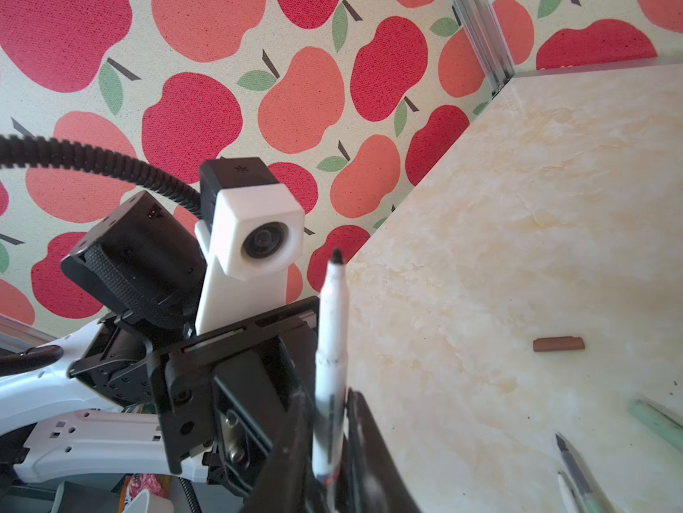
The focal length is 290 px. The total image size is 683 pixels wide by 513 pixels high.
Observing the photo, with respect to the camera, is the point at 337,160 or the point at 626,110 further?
the point at 337,160

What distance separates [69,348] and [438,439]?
376mm

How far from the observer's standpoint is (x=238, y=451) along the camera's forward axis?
14.0 centimetres

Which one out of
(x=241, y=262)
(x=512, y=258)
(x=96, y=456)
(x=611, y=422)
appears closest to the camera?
(x=241, y=262)

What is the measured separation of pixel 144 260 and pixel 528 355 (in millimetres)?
376

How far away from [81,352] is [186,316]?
11.2cm

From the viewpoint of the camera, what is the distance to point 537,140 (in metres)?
0.471

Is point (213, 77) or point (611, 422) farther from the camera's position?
point (213, 77)

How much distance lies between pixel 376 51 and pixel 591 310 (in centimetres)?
52.0

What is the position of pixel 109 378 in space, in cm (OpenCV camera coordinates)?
(-17.4, 8.5, 20.8)

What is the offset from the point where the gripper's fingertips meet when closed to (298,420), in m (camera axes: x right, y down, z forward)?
(-0.006, -0.005, -0.017)

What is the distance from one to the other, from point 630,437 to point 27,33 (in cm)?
80.8

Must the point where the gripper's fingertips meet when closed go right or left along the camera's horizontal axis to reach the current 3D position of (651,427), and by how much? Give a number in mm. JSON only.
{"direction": "right", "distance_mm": 251}

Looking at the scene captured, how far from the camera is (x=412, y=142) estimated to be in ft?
2.125

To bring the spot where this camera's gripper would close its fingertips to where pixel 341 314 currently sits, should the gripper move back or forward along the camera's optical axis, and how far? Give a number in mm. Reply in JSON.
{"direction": "back", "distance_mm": 18}

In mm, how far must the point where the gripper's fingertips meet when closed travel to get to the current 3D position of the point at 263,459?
69

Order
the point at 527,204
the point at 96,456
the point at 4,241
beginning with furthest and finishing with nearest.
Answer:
the point at 4,241 > the point at 527,204 > the point at 96,456

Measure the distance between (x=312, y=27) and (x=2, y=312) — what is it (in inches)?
29.54

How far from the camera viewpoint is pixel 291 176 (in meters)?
0.579

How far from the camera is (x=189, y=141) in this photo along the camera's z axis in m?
0.488

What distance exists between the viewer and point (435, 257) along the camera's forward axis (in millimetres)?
485

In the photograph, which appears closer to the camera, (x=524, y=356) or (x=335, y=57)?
(x=524, y=356)

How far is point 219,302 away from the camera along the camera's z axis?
0.465 ft

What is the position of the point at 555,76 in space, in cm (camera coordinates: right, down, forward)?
(38.0, -30.1, 51.9)

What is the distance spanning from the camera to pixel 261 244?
0.376 feet

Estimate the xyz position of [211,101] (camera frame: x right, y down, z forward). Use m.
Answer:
(-0.226, -0.252, 0.475)

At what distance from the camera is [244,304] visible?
0.502ft
